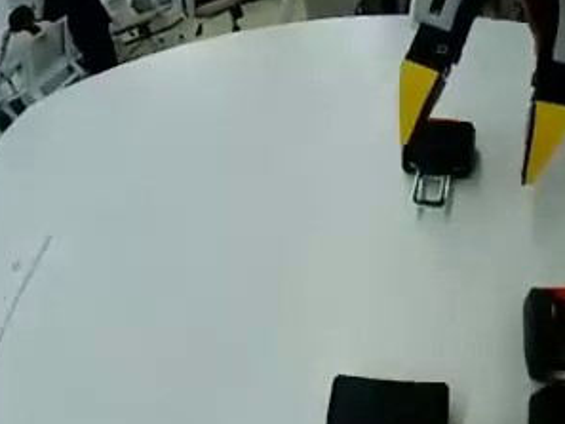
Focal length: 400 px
The estimated depth of point (214, 284) from the camera is 9 inches.
The estimated depth of point (419, 267) from the camera is 8 inches.
The estimated depth of point (38, 289) from the camera is 11 inches.
The estimated depth of point (562, 326) from the camera is 5 inches.
The estimated depth of point (52, 417) from the camera is 7 inches.
The estimated depth of point (137, 346) from the camera is 8 inches.
Point (309, 48) sits 18 inches from the camera.
The real-world distance between point (214, 284) and point (137, 346) is approximately 2 inches.
